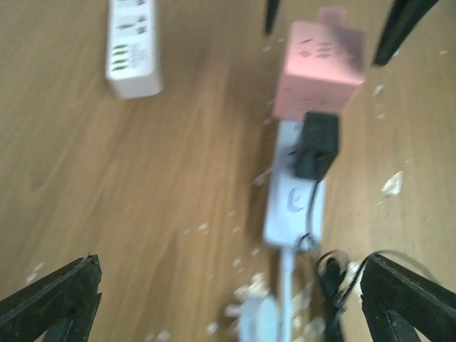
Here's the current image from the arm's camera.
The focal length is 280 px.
Dragging a cursor across the photo from the left edge to the right edge, which would it pass first, the pink block at (322, 76) or the white power strip at (133, 73)? the white power strip
Rotate this picture by 180°. Which side is the black adapter at (317, 149) on relative to the white power strip at (133, 73), left or right? left
Would tapping the black adapter at (317, 149) from the right move it closer to the middle of the image? yes
